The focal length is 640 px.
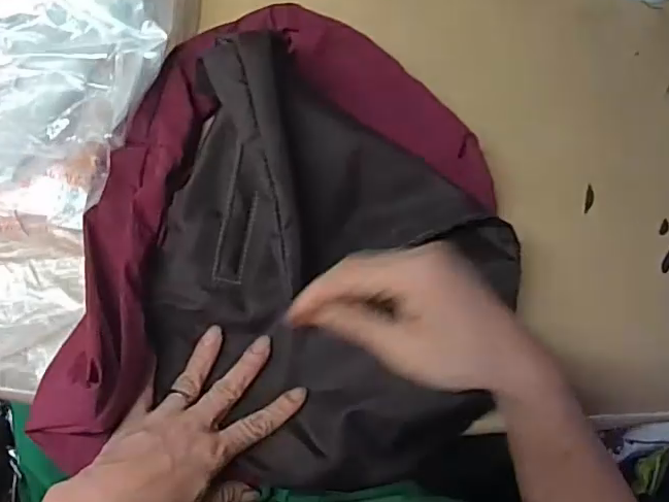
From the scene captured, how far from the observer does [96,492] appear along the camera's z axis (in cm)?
32.0

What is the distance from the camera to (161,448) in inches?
14.06

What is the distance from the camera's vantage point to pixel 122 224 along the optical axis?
0.419m

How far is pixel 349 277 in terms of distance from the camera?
1.146 feet

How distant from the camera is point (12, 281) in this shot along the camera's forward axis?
423mm

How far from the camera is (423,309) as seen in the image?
0.338 m

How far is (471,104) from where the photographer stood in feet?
1.749

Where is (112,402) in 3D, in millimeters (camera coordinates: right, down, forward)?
(-134, 98, 373)

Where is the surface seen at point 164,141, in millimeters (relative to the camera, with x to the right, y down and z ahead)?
(-124, -80, 448)

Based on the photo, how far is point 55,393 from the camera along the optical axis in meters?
0.374

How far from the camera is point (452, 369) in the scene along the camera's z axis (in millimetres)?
340
